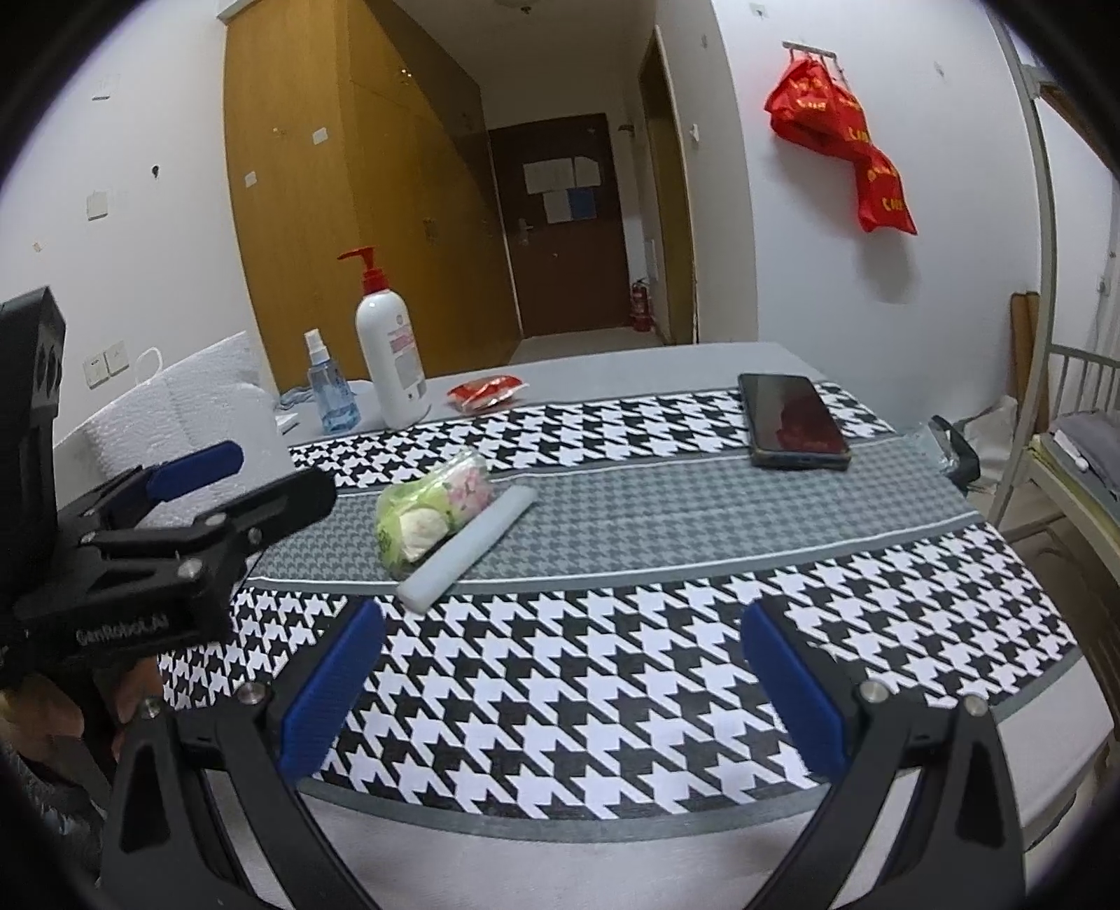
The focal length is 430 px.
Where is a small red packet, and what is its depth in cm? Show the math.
Pixel: (476, 396)
Endpoints: (453, 404), (520, 380)
Apparent size = sqrt((520 - 453)^2 + (404 - 380)^2) = 71 px
Actual size ≈ 7.7 cm
Distance = focal length * actual size / apparent size = 430 * 7.7 / 71 = 46.6 cm
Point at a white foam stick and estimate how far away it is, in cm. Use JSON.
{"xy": [449, 563], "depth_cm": 23.1}
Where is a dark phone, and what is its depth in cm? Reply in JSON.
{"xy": [795, 434], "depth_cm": 28.8}
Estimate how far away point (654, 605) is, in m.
0.20
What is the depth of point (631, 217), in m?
3.24
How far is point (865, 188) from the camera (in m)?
0.84
